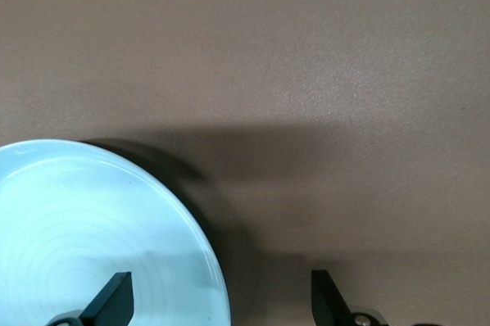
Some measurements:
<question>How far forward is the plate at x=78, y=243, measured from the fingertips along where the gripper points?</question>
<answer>~2.3 centimetres</answer>
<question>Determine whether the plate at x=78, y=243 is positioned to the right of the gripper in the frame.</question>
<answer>no</answer>
